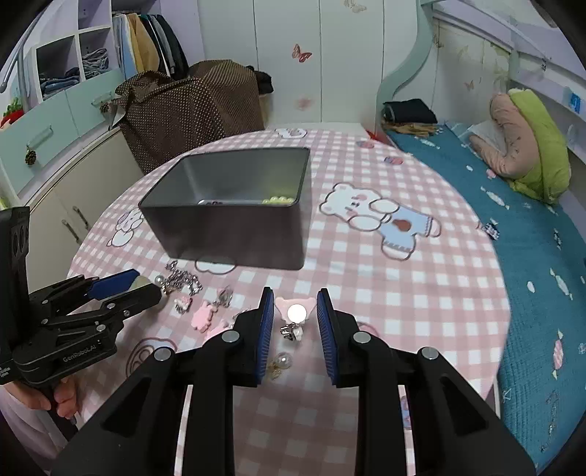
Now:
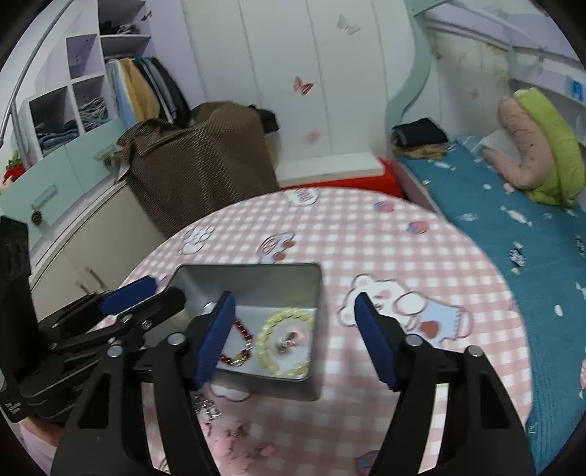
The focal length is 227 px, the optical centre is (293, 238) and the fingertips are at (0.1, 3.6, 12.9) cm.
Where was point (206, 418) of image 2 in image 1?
[187, 293]
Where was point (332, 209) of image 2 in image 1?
[318, 142]
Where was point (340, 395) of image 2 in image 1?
[320, 266]
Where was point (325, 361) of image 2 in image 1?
[307, 239]
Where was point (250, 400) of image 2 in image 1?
[234, 271]
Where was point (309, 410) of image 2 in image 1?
[292, 279]
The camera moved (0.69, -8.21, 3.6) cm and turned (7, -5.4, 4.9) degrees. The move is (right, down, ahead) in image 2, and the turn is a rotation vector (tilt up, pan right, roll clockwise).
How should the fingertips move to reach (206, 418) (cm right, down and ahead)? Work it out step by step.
Match in image 1: (187, 293)
Lens distortion: too large to triangulate
Depth by eye: about 14.1 cm
Right of the camera: about -7.7 cm
Down from the camera: about 16.0 cm
From the fingertips = (right, down, depth) - fingertips = (-7.7, 16.0, 14.1) - (0.1, 3.6, 12.9) = (-7.8, 12.4, 1.2) cm
Between the fingers? no
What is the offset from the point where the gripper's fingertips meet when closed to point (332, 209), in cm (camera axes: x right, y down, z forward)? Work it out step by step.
Match in image 1: (318, 142)
Lens distortion: too large to triangulate
Depth by eye: about 34.8 cm
Right of the camera = (x - centre x) * depth / focal length = (332 - 293) * 34.8 / 227 = 6.0 cm
Down from the camera = (y - centre y) * depth / focal length = (209 - 238) * 34.8 / 227 = -4.4 cm
From the fingertips = (right, down, depth) - fingertips = (6.0, -4.4, 34.8) - (0.1, 3.6, 12.9) = (5.9, -8.0, 21.9) cm
Between the fingers? no
